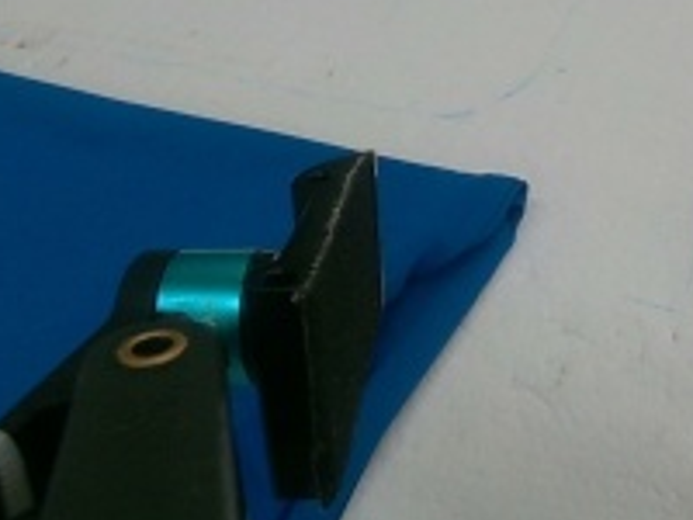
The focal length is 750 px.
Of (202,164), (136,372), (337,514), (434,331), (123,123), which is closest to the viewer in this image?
(136,372)

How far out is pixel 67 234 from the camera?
0.826 ft

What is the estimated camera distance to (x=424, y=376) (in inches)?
7.59

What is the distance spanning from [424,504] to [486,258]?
0.070m

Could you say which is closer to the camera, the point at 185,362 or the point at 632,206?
the point at 185,362

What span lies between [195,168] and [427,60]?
0.093 metres

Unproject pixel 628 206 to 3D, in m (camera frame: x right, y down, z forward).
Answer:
(0.083, -0.015, 0.210)

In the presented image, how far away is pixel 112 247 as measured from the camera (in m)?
0.241

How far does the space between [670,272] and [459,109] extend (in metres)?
0.097

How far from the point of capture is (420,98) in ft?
0.866

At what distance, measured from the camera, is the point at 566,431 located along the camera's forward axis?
0.173 metres

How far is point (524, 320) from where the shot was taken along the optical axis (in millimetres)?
195

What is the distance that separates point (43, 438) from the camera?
7.7cm

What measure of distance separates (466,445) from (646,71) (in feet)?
0.489

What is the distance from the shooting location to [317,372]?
82mm

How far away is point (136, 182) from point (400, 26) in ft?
0.388

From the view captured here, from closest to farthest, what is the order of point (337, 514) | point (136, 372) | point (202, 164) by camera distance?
point (136, 372) → point (337, 514) → point (202, 164)

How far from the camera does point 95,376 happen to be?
0.235 feet

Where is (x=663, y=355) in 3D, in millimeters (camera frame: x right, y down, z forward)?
(78, 24, 178)

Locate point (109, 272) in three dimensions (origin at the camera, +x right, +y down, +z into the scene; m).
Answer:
(-0.068, 0.003, 0.234)

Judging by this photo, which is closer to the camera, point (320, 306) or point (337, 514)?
point (320, 306)

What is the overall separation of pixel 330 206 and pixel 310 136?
0.572 feet

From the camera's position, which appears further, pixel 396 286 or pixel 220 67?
pixel 220 67
